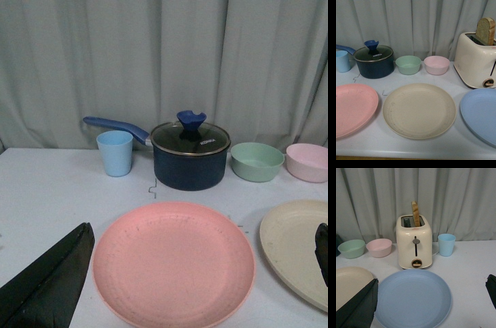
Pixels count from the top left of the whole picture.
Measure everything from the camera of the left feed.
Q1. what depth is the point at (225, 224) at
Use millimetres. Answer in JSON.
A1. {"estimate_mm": 434}

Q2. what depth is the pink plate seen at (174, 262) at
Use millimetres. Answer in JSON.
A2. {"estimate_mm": 408}

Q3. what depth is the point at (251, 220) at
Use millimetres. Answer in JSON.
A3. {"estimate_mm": 491}

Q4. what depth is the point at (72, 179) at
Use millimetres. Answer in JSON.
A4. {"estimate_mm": 604}

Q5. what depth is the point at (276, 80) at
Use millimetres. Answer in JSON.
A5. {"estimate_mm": 593}

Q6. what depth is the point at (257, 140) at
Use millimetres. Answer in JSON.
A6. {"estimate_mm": 668}

